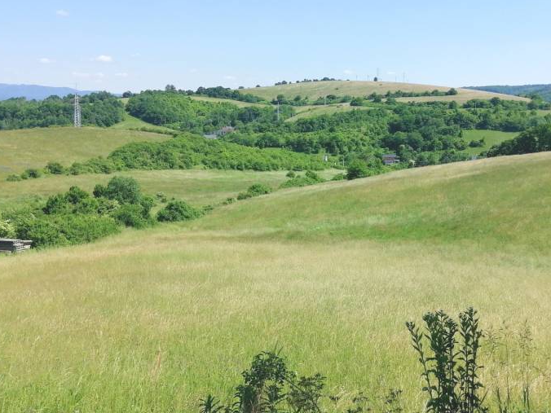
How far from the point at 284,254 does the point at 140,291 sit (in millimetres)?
12314

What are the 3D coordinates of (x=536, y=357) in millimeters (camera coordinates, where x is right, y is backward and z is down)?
(4207, -7718, 2422)

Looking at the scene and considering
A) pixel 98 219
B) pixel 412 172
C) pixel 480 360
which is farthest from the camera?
pixel 412 172

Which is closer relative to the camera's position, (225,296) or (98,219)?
(225,296)

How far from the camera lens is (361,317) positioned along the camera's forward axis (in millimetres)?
10748

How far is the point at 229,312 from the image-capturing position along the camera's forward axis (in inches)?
433

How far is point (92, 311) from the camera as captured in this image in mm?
11171

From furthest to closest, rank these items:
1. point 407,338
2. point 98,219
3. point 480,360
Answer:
point 98,219 > point 407,338 > point 480,360

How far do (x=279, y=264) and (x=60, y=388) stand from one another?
1516 cm

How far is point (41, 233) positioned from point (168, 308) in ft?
94.2

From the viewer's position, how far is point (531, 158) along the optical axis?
48.6 meters

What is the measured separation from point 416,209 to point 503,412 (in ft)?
119

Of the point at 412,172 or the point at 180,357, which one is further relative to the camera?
the point at 412,172

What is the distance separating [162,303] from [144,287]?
2592 mm

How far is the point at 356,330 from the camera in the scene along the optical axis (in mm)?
9505

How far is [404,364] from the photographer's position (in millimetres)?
7297

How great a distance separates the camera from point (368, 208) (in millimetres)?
42792

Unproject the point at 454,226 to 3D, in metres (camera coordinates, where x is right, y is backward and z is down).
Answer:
(12.84, -34.18, 1.45)

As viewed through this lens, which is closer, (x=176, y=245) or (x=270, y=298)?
(x=270, y=298)

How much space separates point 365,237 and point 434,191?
1112 centimetres

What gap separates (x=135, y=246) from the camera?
2972cm

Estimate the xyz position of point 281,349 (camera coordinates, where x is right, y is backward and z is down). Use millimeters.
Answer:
(101, -7463, 2176)

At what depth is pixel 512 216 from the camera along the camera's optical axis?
33092 millimetres
